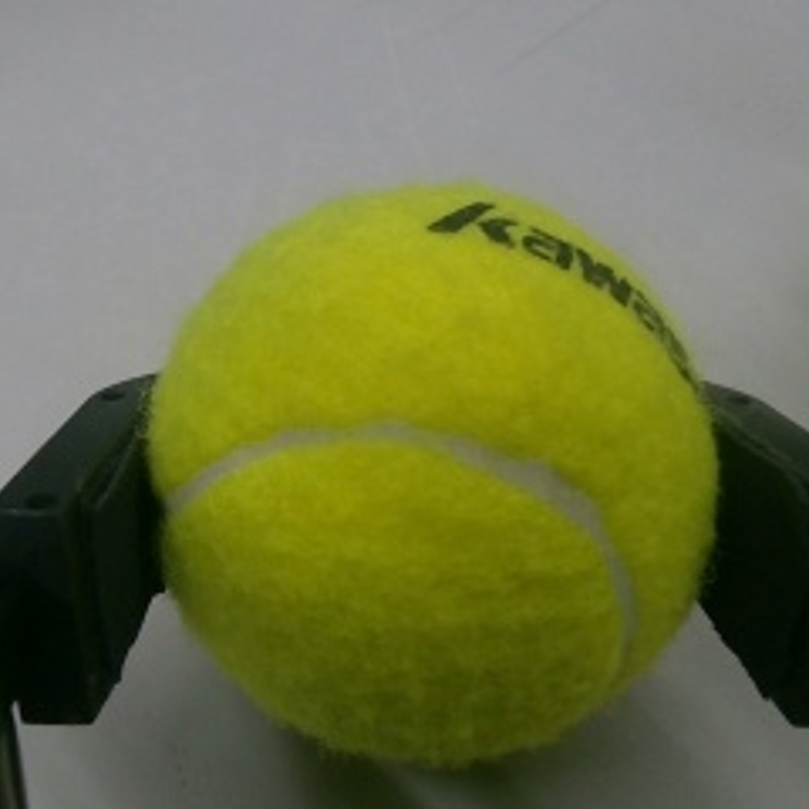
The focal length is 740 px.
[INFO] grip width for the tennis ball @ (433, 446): 1.9 inches.
